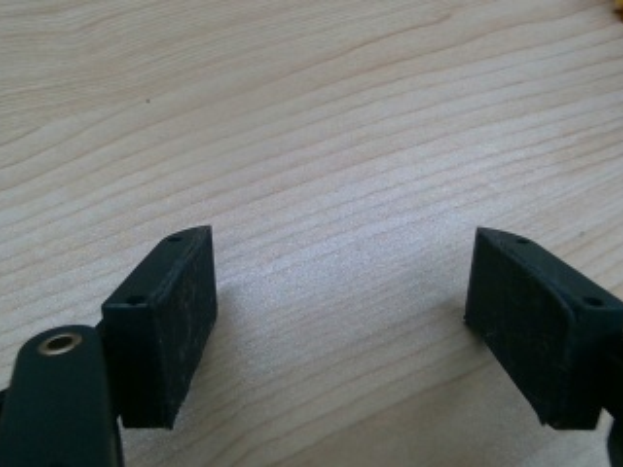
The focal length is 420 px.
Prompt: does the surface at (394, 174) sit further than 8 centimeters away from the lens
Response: yep

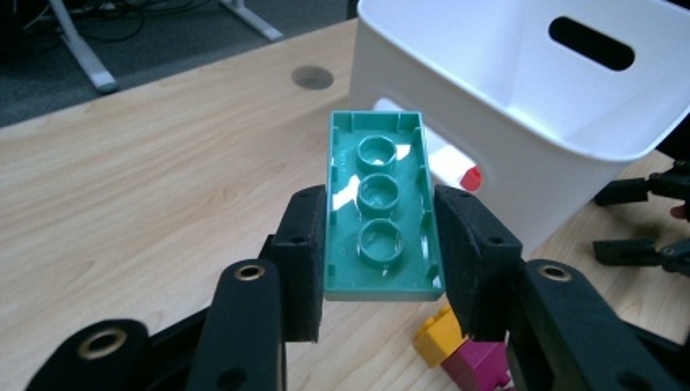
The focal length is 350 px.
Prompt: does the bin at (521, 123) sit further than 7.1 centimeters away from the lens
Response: yep

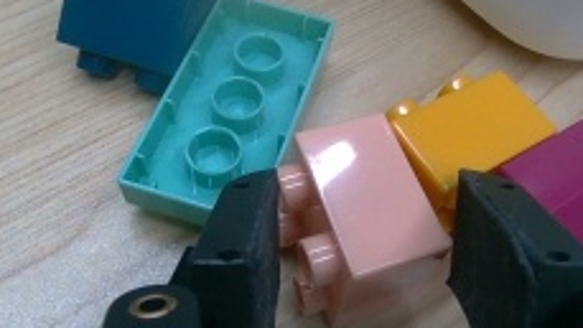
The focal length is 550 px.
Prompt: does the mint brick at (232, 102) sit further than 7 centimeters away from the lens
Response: yep

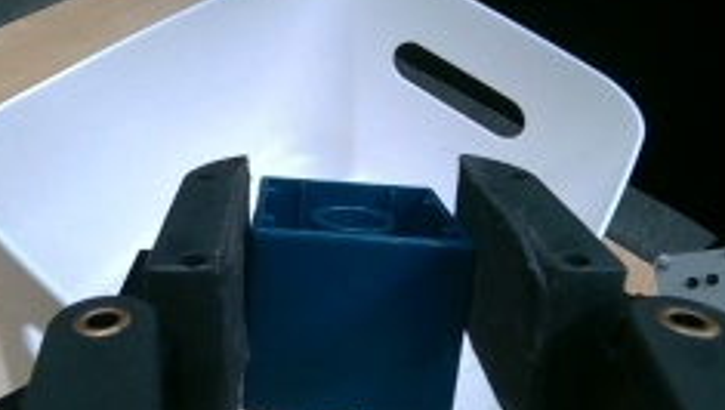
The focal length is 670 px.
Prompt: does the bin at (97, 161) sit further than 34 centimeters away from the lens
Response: nope

